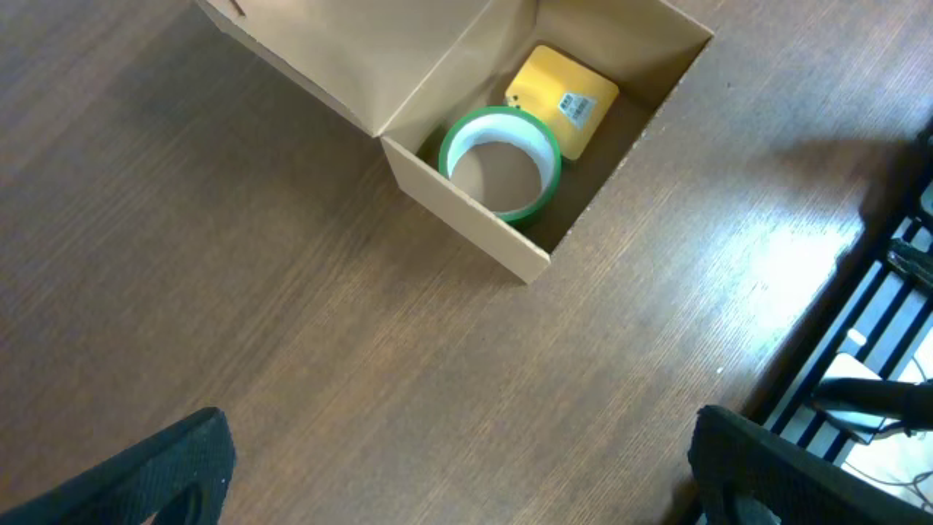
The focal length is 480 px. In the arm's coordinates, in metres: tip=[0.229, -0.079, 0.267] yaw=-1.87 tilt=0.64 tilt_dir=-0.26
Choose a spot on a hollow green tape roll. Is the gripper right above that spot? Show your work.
Hollow green tape roll: pixel (497, 123)
Spot straight below the gripper: (475, 370)
Gap right in the image ≈ 0.016 m
Gap up in the image ≈ 0.184 m
Image right, in the arm's axes = (cos(yaw), sin(yaw)) = (cos(-1.87), sin(-1.87)) = (-0.295, -0.956)
Image up, in the arm's axes = (-sin(yaw), cos(yaw)) = (0.956, -0.295)
Move = gap right × image right + gap up × image up = 0.016 × (-0.295, -0.956) + 0.184 × (0.956, -0.295) = (0.171, -0.070) m
New position = tip + move = (0.229, -0.079) + (0.171, -0.070) = (0.400, -0.149) m
Length of the move = √(0.171² + (-0.070)²) = 0.185 m
Lined up (within 0.02 m)? 0.185 ≥ 0.02, so no
